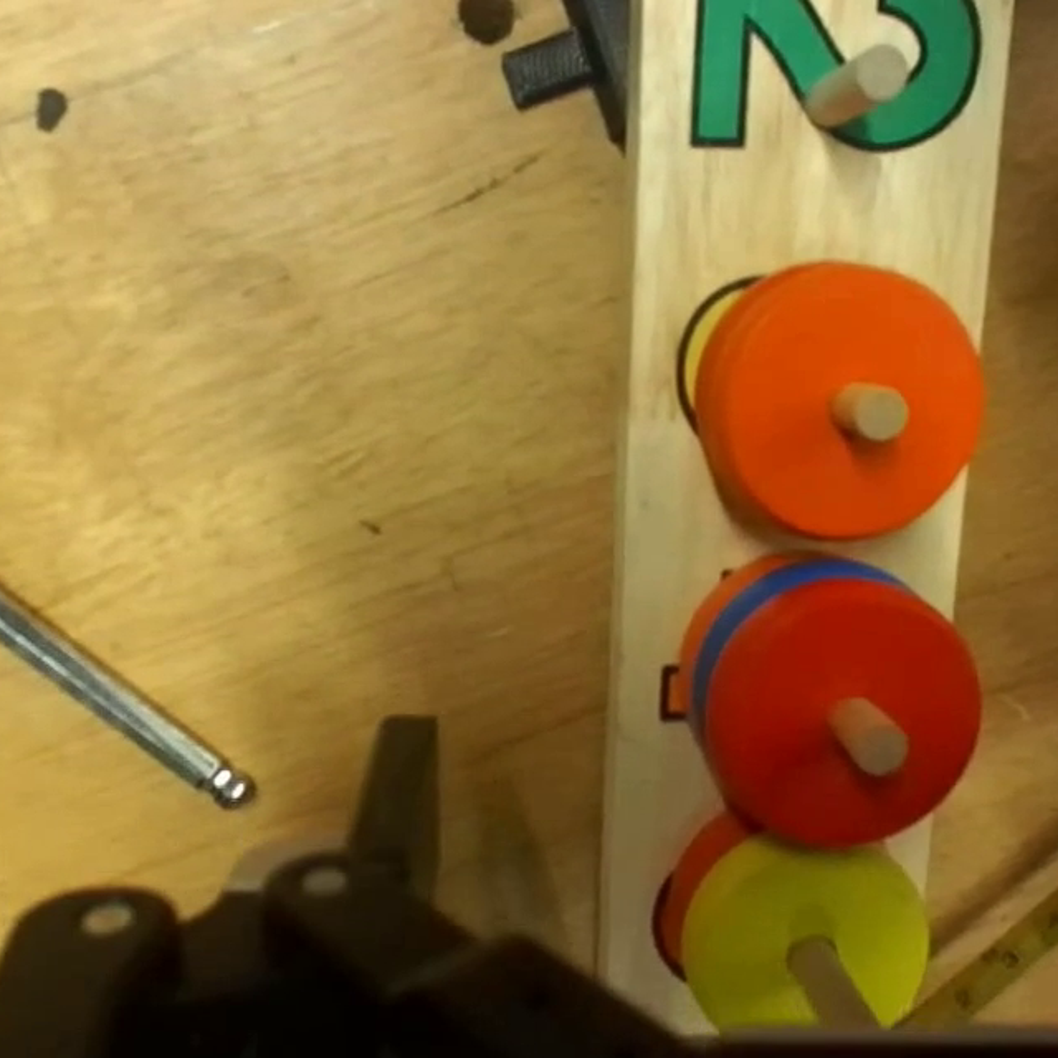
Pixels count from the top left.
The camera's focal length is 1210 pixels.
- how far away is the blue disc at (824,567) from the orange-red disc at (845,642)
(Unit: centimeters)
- About 1.3 cm.
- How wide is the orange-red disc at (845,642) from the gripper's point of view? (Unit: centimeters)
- About 3.6 cm.
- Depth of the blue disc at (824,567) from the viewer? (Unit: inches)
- About 6.6 in.
